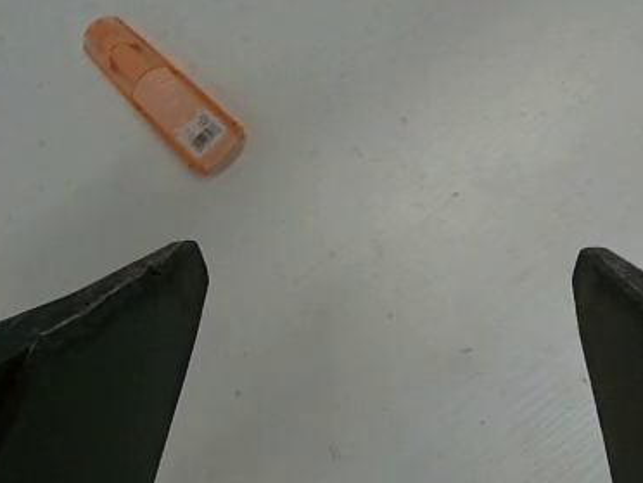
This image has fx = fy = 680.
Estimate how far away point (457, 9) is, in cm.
30.1
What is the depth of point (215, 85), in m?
0.30
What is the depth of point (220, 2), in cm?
30.3
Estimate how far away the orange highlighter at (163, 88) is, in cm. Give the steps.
Real span: about 2.4 cm
Endpoints: (141, 113), (180, 71)
Apparent span = sqrt((180 - 141)^2 + (113 - 71)^2) = 57 px
Depth = focal length * real span / apparent span = 680 * 2.4 / 57 = 28.6 cm
